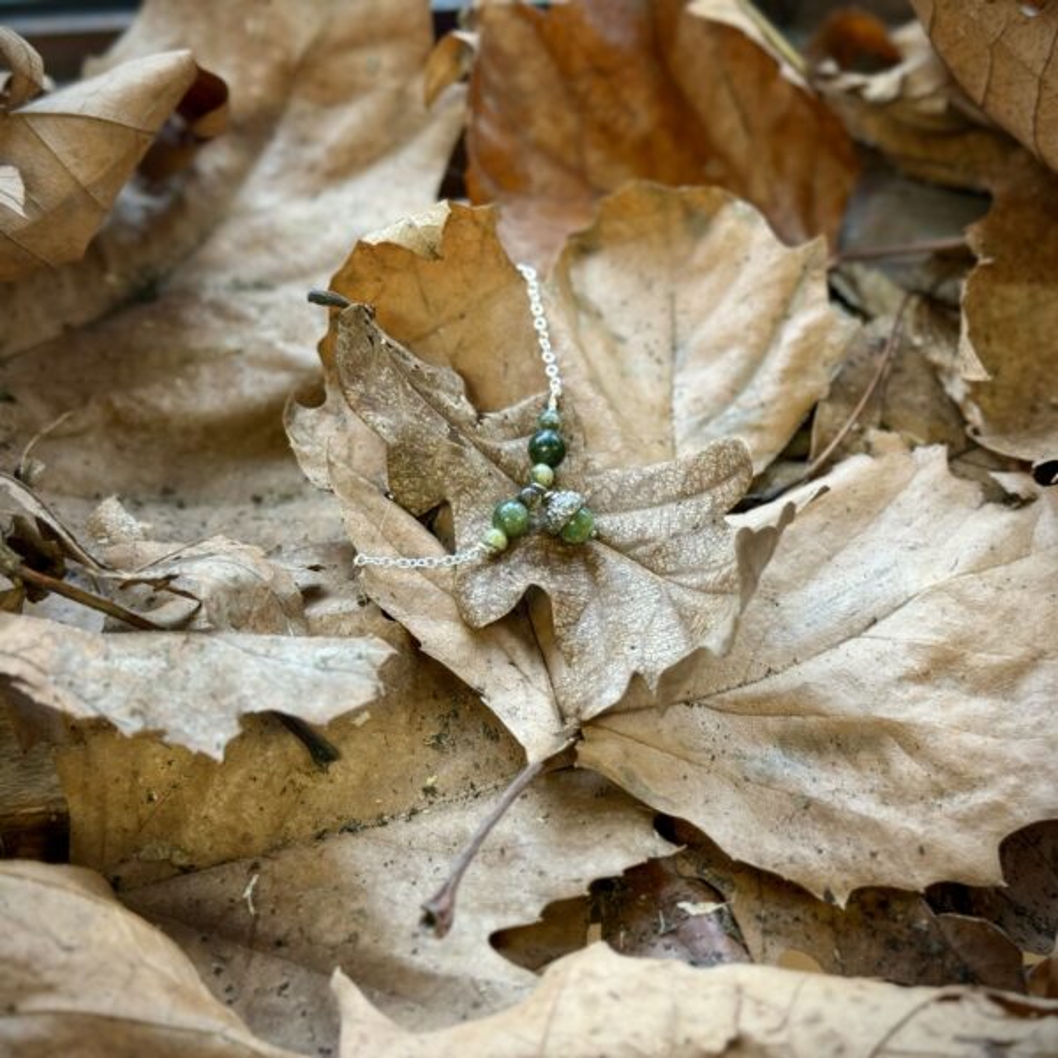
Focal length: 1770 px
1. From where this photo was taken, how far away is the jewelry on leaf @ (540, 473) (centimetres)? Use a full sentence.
The depth at the jewelry on leaf @ (540, 473) is 37.3 centimeters.
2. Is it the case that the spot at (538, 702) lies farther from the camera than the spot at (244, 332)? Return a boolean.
false
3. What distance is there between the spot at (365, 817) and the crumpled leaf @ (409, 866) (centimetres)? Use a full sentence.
The direct distance between the spot at (365, 817) and the crumpled leaf @ (409, 866) works out to 1.4 centimeters.
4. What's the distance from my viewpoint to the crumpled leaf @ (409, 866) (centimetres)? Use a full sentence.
The distance between the lens and the crumpled leaf @ (409, 866) is 33.9 centimeters.
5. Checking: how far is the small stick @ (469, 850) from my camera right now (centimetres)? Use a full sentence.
The camera's distance to the small stick @ (469, 850) comes out to 32.6 centimeters.
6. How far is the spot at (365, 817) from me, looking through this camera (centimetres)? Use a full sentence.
The camera sees the spot at (365, 817) at a depth of 34.6 centimeters.
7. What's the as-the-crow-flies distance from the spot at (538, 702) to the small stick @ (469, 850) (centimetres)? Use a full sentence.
The distance of the spot at (538, 702) from the small stick @ (469, 850) is about 3.7 centimeters.
